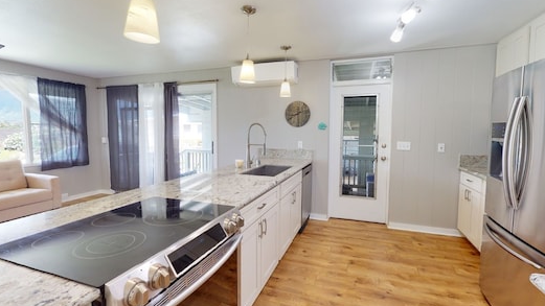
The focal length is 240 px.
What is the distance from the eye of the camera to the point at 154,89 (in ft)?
15.1

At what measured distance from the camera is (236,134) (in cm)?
412

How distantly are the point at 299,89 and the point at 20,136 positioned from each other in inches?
184

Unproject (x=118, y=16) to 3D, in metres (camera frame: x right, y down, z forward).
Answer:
(-1.49, -1.33, 2.37)

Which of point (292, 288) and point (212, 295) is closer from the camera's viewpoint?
point (212, 295)

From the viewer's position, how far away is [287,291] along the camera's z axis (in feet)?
6.87

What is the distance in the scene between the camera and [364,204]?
3.62 metres

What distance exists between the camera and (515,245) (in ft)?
5.16

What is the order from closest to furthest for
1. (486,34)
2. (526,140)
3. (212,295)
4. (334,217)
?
(212,295) → (526,140) → (486,34) → (334,217)

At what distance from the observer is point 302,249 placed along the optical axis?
2813 millimetres

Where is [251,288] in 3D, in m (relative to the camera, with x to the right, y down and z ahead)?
(-0.15, 0.98, 1.80)

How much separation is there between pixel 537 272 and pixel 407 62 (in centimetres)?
263

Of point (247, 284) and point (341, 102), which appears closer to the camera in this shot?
point (247, 284)

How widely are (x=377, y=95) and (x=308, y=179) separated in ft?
5.06

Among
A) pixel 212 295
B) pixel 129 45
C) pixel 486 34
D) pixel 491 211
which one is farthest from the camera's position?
pixel 129 45

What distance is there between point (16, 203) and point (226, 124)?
2.84 metres

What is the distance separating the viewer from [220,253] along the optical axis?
1246 mm

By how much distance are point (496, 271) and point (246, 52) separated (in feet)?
11.1

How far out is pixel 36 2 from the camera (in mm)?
2105

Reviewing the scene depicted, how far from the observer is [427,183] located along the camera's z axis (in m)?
3.23

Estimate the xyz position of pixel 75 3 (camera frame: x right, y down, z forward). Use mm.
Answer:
(-1705, -1304, 2130)

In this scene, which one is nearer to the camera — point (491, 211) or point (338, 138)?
point (491, 211)

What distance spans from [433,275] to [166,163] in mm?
4290
